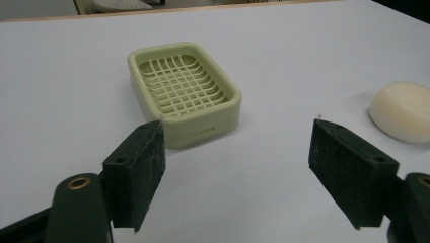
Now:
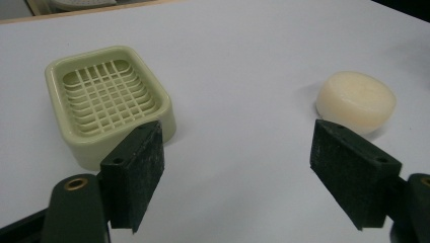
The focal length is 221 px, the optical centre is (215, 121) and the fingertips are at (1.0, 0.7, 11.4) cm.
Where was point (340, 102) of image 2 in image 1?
[398, 109]
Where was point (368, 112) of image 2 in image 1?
[429, 121]
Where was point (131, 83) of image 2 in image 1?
[198, 76]
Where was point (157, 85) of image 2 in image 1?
[227, 79]
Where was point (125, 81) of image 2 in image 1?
[192, 74]
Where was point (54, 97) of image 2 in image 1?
[139, 80]
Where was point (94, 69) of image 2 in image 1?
[165, 61]
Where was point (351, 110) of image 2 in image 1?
[410, 118]
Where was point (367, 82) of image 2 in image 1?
[425, 92]
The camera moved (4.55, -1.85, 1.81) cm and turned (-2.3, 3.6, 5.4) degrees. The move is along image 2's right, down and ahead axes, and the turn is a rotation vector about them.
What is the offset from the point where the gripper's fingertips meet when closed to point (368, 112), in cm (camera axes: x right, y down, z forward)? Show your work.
In image 1: (429, 121)
Lens distortion: small
Corrected for the turn = (429, 121) rotated by (2.3, -3.6, -5.4) degrees = (403, 94)
Disparity in x = 403 - 368 = 35 px
Pixels from centre = 403 - 215 = 188 px
Depth = (focal length * move right - pixels from centre * move ahead) / disparity = (221 * 4.55 - 188 * 1.81) / 35 = (1005.55 - 340.28) / 35 = 665.27 / 35 = 19.0 cm
Right of the camera: about 13.3 cm
Down from the camera: about -0.8 cm
From the fingertips = (right, down, depth) - fingertips = (13.3, -0.8, 19.0) - (1.0, 0.7, 11.4) = (12.3, -1.5, 7.6) cm
Between the fingers? no
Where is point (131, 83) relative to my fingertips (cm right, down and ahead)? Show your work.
In image 1: (198, 76)
Lens distortion: small
Corrected for the turn = (198, 76) rotated by (2.3, -3.6, -5.4) degrees = (179, 69)
Disparity in x = 179 - 131 = 48 px
Pixels from centre = 179 - 215 = -36 px
Depth = (focal length * move right - pixels from centre * move ahead) / disparity = (221 * 4.55 - (-36) * 1.81) / 48 = (1005.55 - (-65.16)) / 48 = 1070.71 / 48 = 22.3 cm
Right of the camera = (x - centre x) * depth / focal length = (131 - 215) * 22.3 / 221 = -8.5 cm
Down from the camera = (y - centre y) * depth / focal length = (83 - 121) * 22.3 / 221 = -3.8 cm
From the fingertips = (right, down, depth) - fingertips = (-8.5, -3.8, 22.3) - (1.0, 0.7, 11.4) = (-9.5, -4.5, 10.9) cm
Between the fingers? no
